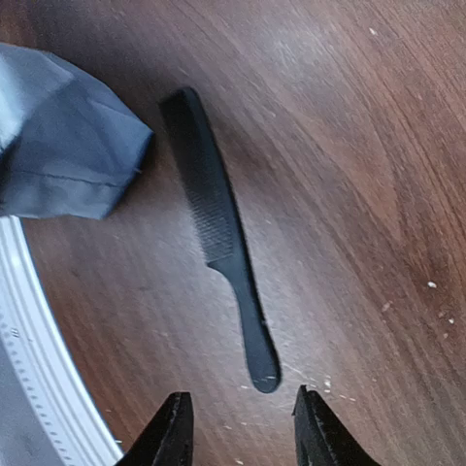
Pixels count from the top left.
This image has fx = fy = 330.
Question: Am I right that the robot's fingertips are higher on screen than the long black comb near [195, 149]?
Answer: No.

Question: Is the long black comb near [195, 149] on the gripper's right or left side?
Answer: Left.

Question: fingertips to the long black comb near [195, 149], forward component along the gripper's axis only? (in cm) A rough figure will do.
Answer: 13 centimetres.

